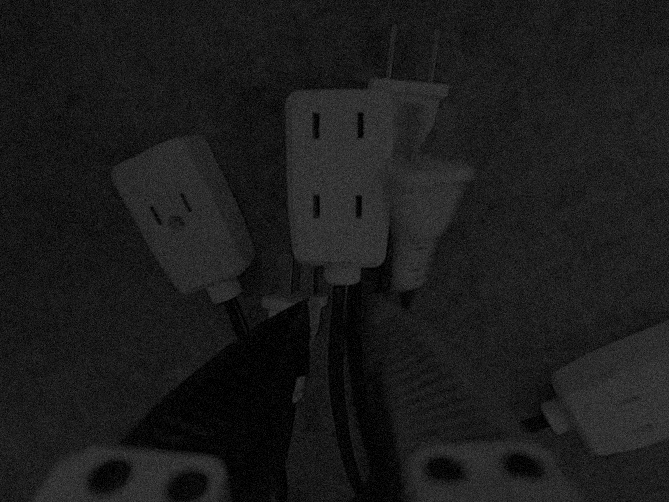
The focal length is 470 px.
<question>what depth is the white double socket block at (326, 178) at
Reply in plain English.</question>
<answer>135 millimeters or so.</answer>
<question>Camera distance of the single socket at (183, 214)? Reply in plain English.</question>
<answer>153 millimeters from the camera.</answer>
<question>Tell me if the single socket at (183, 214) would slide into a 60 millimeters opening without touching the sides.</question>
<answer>yes</answer>
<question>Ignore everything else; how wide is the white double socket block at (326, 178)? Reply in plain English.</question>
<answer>Approximately 28 millimeters.</answer>
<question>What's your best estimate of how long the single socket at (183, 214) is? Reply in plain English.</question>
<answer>That's around 57 millimeters.</answer>
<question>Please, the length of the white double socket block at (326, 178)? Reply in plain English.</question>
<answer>57 millimeters.</answer>
